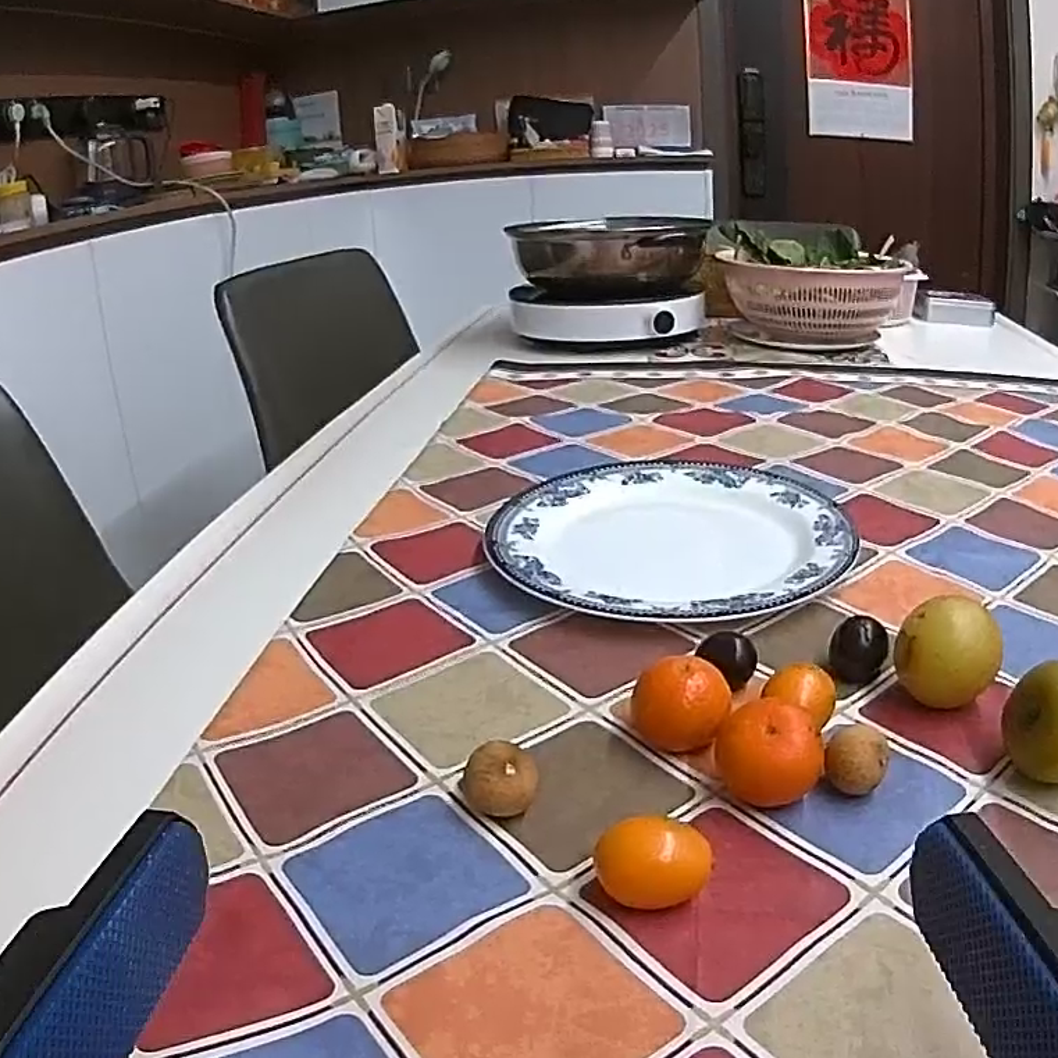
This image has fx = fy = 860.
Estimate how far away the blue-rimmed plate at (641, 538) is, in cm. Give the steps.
Actual size ≈ 21.6 cm
Opposite edges: (485, 540), (858, 540)
Apparent size = 858 - 485 = 373 px
Depth = focal length · actual size / apparent size = 860 · 21.6 / 373 = 49.8 cm
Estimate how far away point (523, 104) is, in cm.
210.6
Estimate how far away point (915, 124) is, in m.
2.173
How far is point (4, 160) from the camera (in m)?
1.214
